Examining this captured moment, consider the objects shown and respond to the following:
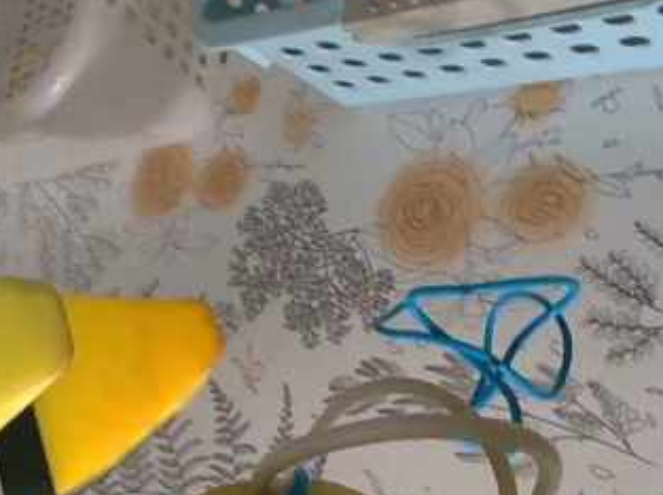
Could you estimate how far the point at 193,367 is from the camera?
212 millimetres

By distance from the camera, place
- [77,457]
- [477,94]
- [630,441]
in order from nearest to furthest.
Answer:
[77,457] < [630,441] < [477,94]

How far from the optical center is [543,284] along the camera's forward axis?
0.27 meters

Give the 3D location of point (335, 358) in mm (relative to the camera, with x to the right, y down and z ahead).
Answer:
(1, 40, 303)

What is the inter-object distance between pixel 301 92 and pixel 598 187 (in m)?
0.14

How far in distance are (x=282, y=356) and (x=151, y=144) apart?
0.411 feet

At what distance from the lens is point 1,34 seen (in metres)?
0.50

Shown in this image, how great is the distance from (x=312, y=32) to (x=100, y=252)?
0.20 m

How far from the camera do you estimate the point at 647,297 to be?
0.810 feet

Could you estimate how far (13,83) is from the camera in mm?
491

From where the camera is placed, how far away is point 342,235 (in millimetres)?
316

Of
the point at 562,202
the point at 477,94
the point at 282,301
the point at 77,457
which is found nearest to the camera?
the point at 77,457

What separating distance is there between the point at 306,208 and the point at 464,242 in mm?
73

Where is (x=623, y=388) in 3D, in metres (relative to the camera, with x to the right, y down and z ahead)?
(0.083, 0.040, 0.243)

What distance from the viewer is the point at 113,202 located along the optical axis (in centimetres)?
40.3

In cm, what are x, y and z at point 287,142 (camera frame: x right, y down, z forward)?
(-1.9, -4.4, 34.6)

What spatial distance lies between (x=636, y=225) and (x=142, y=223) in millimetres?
222

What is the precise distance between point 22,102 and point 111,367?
11.3cm

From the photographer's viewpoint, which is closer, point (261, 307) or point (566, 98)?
point (566, 98)

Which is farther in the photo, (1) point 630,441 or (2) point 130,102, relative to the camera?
(2) point 130,102

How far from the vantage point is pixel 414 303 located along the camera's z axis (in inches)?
11.41

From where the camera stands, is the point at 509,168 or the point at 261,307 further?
the point at 261,307

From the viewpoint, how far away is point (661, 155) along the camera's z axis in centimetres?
25.6
